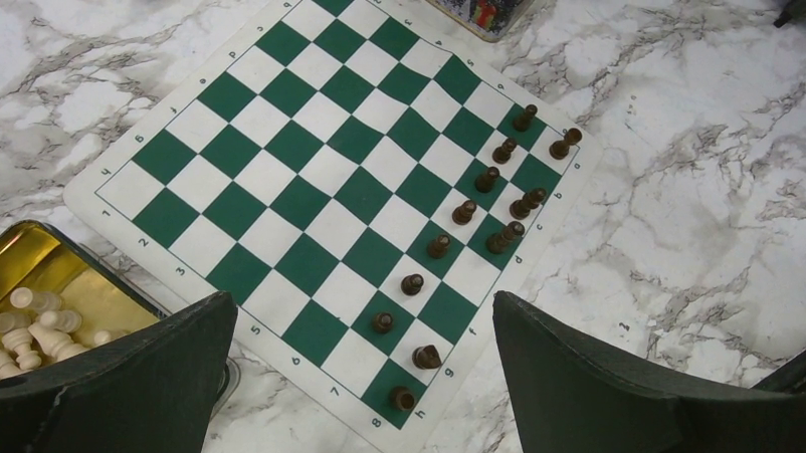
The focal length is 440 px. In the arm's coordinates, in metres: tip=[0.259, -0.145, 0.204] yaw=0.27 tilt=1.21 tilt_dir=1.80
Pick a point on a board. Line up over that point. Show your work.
Board: at (280, 186)
Where the gripper would land: (343, 353)
Gap right in the picture ≈ -0.056 m
Gap up in the picture ≈ 0.132 m
Picture right, in the arm's axes = (cos(yaw), sin(yaw)) = (cos(0.27), sin(0.27)) = (0.964, 0.267)
Picture up, in the arm's axes = (-sin(yaw), cos(yaw)) = (-0.267, 0.964)
Move = gap right × picture right + gap up × picture up = -0.056 × (0.964, 0.267) + 0.132 × (-0.267, 0.964) = (-0.089, 0.112) m
Target = tip + move = (0.259, -0.145) + (-0.089, 0.112) = (0.170, -0.033) m
Length of the move = √((-0.089)² + 0.112²) = 0.143 m
Already lined up (within 0.02 m)? 0.143 ≥ 0.02, so no
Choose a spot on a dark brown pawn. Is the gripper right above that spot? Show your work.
Dark brown pawn: at (559, 150)
Where the gripper would land: (343, 353)
Gap right in the picture ≈ 0.189 m
Gap up in the picture ≈ 0.179 m
Picture right, in the arm's axes = (cos(yaw), sin(yaw)) = (cos(0.27), sin(0.27)) = (0.964, 0.267)
Picture up, in the arm's axes = (-sin(yaw), cos(yaw)) = (-0.267, 0.964)
Move = gap right × picture right + gap up × picture up = 0.189 × (0.964, 0.267) + 0.179 × (-0.267, 0.964) = (0.134, 0.223) m
Target = tip + move = (0.259, -0.145) + (0.134, 0.223) = (0.393, 0.078) m
Length of the move = √(0.134² + 0.223²) = 0.260 m
Lined up (within 0.02 m)? 0.260 ≥ 0.02, so no
